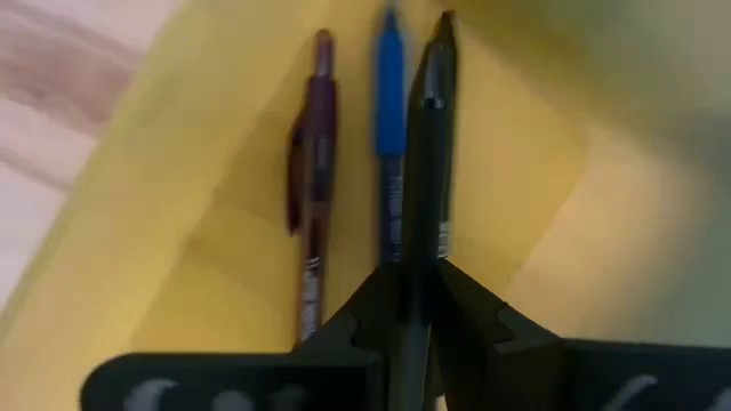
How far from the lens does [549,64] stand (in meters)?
0.12

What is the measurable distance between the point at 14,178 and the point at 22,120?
0.67 inches

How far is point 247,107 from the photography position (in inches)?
4.45

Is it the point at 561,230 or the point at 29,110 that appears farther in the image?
the point at 561,230

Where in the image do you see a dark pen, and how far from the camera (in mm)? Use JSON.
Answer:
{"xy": [428, 136], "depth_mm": 95}

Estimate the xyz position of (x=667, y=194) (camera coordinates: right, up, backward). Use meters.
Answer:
(0.110, 0.005, -0.136)

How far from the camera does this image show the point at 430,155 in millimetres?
95

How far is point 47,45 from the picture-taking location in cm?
10.0

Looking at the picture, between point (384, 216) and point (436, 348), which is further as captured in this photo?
point (384, 216)

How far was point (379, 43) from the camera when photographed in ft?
0.37

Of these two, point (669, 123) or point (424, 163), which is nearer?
point (424, 163)

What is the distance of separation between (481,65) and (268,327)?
0.12 metres

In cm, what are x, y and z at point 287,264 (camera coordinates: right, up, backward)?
(-2.8, -2.0, -12.7)

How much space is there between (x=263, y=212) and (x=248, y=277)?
0.02 m

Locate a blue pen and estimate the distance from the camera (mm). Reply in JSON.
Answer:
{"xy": [390, 136], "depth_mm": 112}

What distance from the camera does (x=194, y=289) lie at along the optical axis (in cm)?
12.3

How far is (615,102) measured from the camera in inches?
5.08

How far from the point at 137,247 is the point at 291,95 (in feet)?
0.23

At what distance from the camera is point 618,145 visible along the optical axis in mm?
132

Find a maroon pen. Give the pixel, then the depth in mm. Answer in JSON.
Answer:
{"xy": [313, 171], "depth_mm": 112}
